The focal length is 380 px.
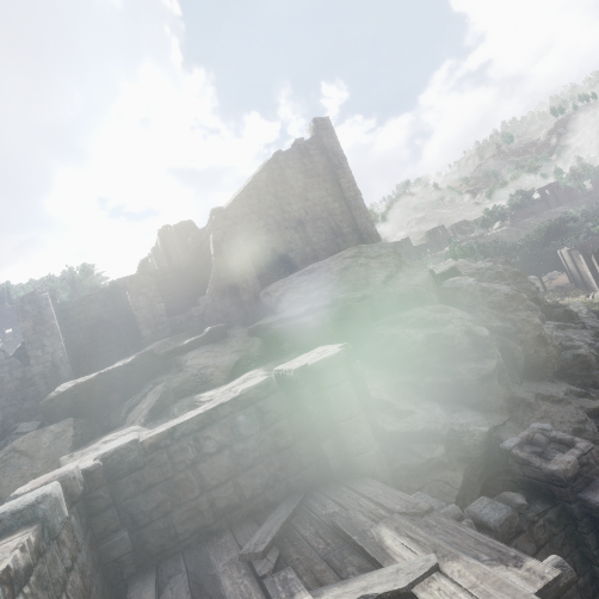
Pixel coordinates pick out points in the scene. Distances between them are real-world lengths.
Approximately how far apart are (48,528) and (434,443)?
1012 cm

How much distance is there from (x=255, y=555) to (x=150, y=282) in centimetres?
1545

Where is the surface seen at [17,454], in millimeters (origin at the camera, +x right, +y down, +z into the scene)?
(-8794, 4771, 11588)

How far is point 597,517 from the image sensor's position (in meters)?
8.72

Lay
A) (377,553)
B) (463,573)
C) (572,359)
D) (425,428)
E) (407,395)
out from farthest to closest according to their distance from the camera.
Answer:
(572,359), (407,395), (425,428), (377,553), (463,573)

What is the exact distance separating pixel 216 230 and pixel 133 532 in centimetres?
1682

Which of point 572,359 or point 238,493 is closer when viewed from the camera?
point 238,493

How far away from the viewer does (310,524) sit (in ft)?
19.4

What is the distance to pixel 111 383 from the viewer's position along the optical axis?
14153 mm

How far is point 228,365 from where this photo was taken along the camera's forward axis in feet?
49.7

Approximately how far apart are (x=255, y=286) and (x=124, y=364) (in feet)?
27.7

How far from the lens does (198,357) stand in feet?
51.4

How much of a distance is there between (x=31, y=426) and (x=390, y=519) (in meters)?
14.1

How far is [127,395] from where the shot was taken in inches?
581

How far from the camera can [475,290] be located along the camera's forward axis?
17.8 meters

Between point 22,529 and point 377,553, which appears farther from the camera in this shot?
point 377,553

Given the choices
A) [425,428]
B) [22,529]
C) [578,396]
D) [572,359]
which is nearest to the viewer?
[22,529]

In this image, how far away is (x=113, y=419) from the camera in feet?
43.9

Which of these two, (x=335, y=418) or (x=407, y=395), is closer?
(x=335, y=418)

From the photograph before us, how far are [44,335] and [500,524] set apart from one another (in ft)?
56.4

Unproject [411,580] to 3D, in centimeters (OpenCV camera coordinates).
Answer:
(109, 277, 409)

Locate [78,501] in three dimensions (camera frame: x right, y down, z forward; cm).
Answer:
(-292, 264, 500)

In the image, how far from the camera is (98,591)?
4.95m
